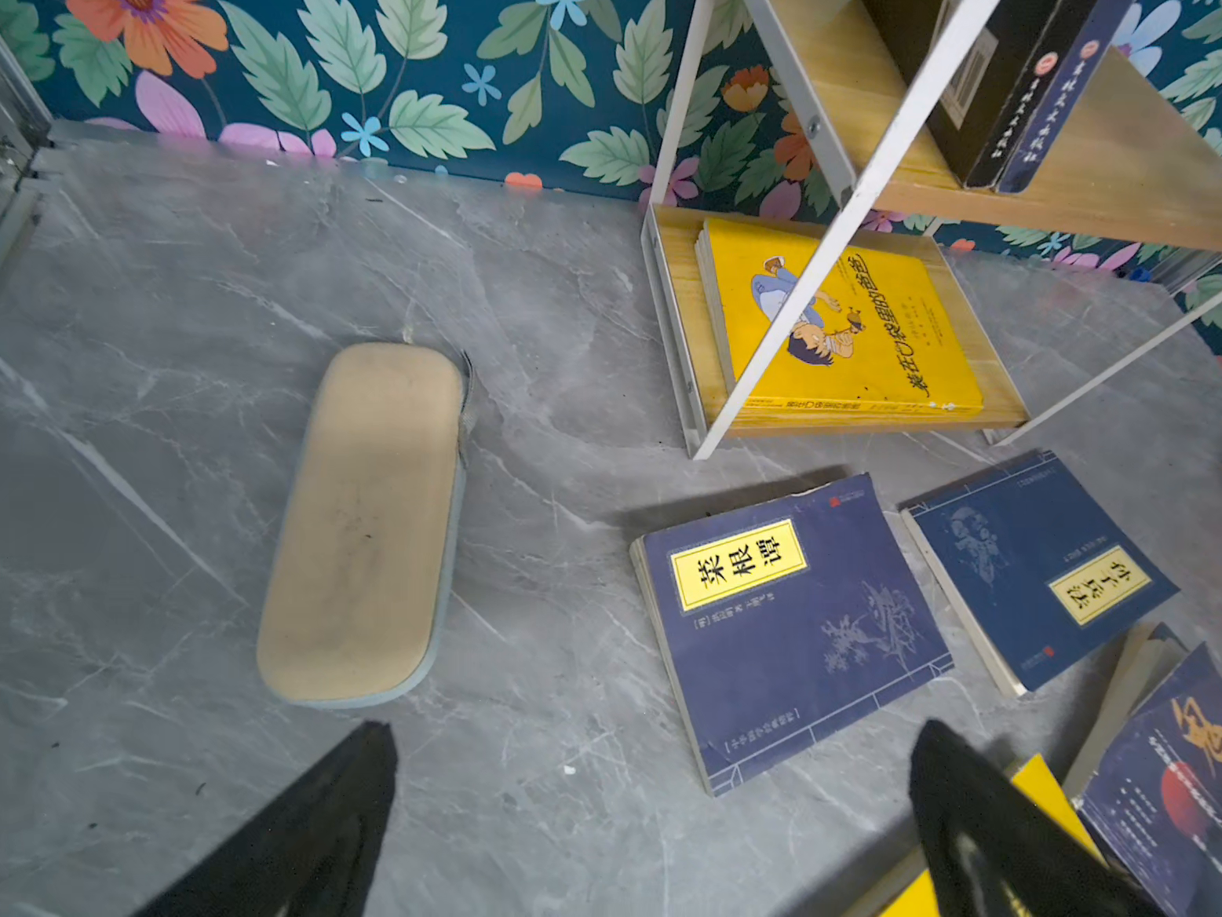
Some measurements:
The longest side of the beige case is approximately 172 millimetres.
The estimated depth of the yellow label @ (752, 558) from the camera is 323 millimetres.
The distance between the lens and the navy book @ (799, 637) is 315 millimetres.
